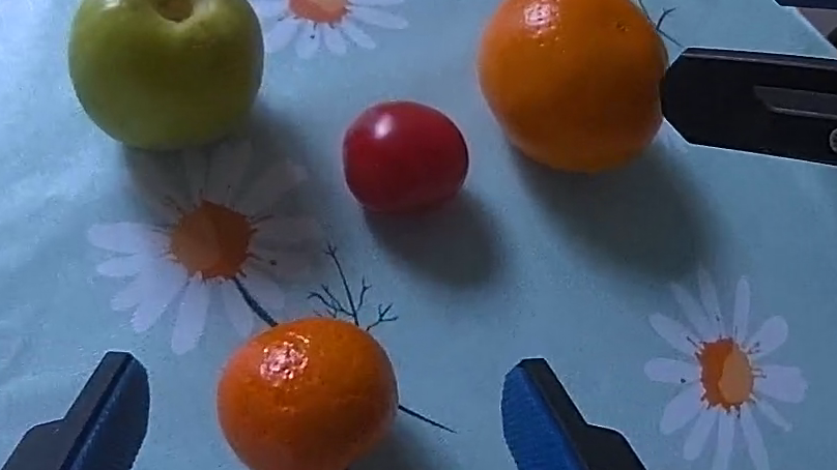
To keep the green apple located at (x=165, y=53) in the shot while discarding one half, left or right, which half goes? right
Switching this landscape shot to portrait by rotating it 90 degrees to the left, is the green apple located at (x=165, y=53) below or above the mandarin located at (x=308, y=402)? below
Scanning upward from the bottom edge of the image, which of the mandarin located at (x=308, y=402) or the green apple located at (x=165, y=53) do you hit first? the mandarin
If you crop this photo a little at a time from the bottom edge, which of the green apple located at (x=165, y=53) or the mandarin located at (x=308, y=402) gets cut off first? the mandarin
